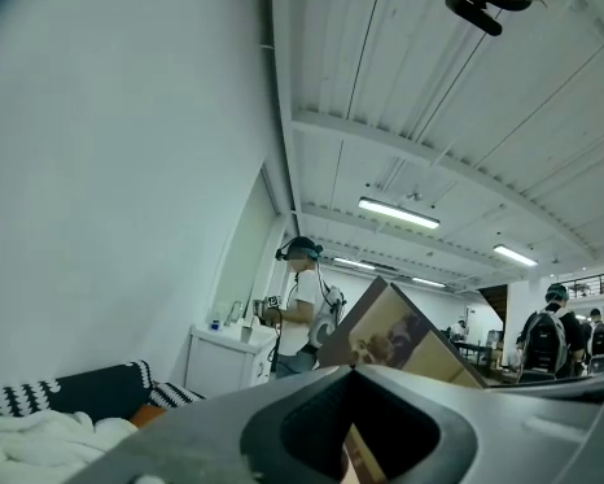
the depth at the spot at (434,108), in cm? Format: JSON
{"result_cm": 129.8}
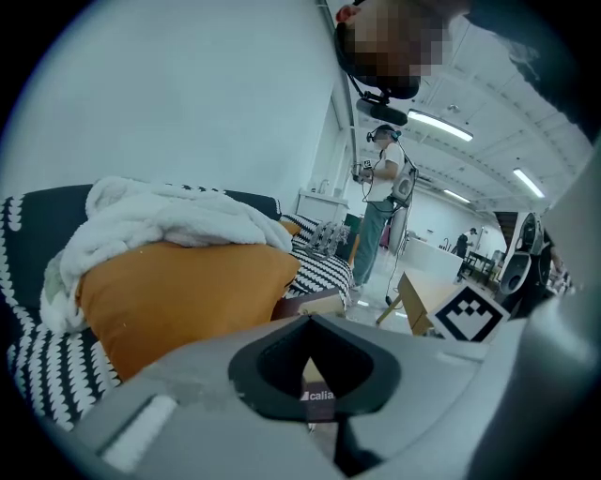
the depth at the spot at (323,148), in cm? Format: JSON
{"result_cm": 219.7}
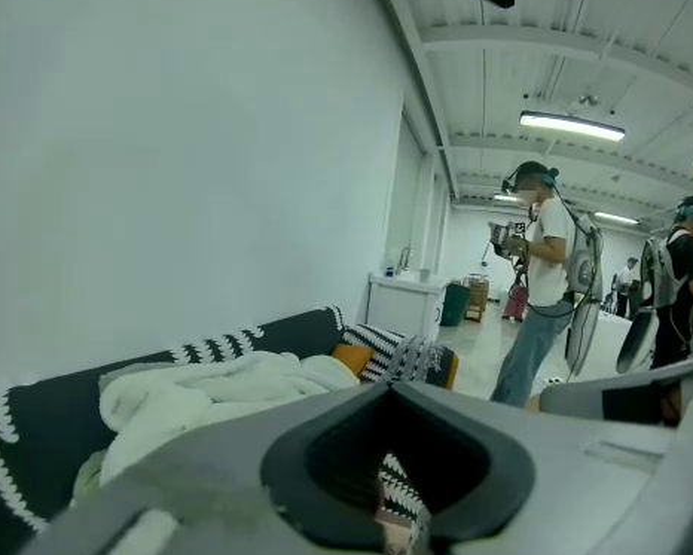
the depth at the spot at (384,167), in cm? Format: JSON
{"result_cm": 154.3}
